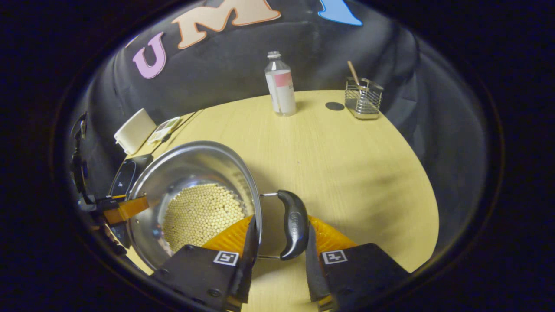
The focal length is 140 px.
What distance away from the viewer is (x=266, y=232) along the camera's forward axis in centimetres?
17.3

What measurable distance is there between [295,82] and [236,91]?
224 mm

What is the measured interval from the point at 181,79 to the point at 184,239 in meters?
0.613

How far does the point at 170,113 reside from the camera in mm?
497

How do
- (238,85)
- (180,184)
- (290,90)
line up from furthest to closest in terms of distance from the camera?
(238,85), (290,90), (180,184)

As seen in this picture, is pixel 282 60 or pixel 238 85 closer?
pixel 282 60

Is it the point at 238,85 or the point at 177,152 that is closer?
the point at 177,152

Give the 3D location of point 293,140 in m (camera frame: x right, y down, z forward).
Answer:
(0.033, -0.046, 0.288)

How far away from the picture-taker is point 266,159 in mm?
266

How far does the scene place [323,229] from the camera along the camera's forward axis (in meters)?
0.103

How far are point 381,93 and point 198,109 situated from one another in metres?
0.674

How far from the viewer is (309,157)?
25.3cm

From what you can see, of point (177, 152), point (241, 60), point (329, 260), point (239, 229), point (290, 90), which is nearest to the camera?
point (329, 260)

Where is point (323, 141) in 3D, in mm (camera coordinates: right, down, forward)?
(93, -42, 272)

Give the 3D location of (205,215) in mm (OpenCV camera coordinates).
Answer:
(-121, 105, 194)

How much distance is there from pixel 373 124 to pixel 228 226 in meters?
0.398

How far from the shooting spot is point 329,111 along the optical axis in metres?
0.340

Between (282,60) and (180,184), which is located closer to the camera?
(180,184)

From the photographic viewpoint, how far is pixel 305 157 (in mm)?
253

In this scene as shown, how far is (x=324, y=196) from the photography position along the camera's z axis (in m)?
0.198

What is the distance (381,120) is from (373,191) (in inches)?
9.56

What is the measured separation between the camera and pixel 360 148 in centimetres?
24.3

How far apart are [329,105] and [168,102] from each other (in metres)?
0.679
